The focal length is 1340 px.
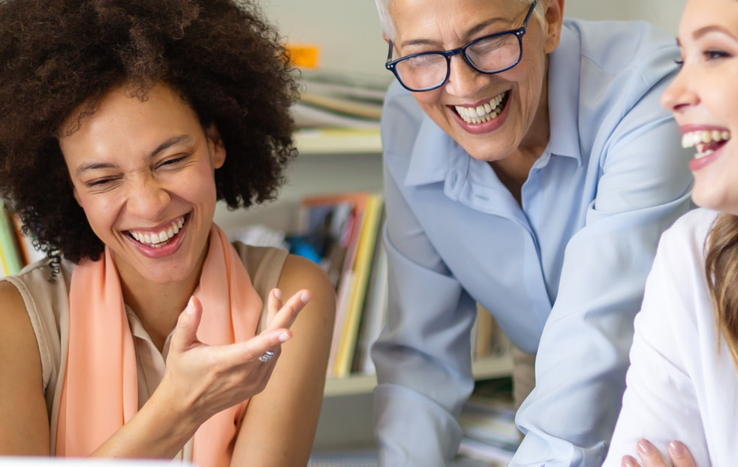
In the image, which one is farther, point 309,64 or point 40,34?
point 309,64

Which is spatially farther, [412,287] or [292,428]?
[412,287]

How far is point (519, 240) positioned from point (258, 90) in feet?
1.49

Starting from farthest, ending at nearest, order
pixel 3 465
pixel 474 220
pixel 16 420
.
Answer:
pixel 474 220 > pixel 16 420 > pixel 3 465

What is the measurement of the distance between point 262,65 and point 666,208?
607mm

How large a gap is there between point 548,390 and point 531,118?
0.41 m

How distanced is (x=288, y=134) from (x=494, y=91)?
395mm

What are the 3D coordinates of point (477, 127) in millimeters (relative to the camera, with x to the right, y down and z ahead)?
(146, -145, 1877)

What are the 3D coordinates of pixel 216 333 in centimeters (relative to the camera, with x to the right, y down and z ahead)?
(-21, 14, 186)

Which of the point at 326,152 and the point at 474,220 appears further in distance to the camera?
the point at 326,152

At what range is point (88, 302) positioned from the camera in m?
1.84

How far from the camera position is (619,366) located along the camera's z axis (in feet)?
5.66

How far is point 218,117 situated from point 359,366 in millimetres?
995

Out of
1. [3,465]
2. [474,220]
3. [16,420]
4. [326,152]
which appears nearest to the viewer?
[3,465]

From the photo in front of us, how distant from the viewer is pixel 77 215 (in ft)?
6.40

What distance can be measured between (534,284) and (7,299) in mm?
800

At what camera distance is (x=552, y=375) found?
175 centimetres

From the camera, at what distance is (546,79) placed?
6.59 feet

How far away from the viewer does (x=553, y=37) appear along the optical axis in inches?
77.9

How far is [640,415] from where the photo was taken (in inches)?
57.5

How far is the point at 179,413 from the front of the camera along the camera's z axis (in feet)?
5.09

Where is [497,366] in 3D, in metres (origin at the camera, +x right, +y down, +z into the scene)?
(0.28, 0.29, 2.93)

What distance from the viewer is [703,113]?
1387 millimetres
